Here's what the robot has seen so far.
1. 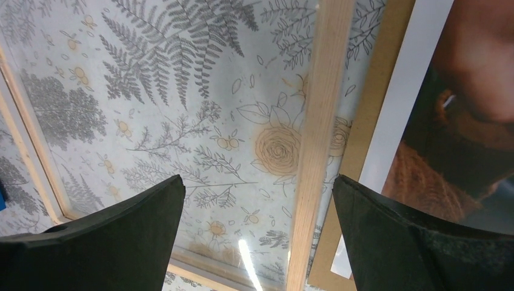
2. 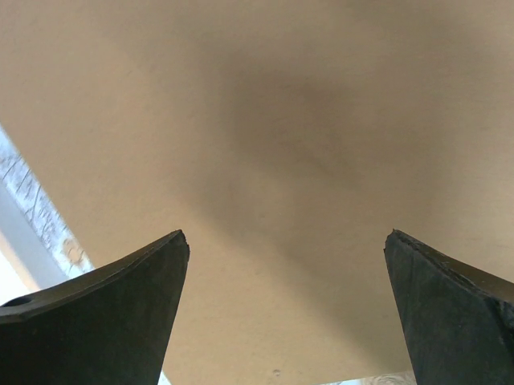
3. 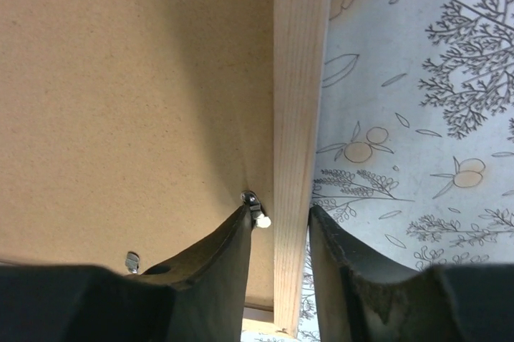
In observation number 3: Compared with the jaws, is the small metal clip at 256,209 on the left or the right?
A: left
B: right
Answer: A
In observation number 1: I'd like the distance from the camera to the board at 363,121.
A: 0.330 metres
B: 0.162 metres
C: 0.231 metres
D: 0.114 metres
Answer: B
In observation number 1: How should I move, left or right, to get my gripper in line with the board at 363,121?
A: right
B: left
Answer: A
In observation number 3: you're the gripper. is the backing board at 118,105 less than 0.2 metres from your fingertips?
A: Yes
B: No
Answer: A
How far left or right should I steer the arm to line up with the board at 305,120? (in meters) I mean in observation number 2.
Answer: 0.010 metres to the right
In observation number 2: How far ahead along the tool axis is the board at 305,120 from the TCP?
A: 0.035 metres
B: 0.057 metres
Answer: B
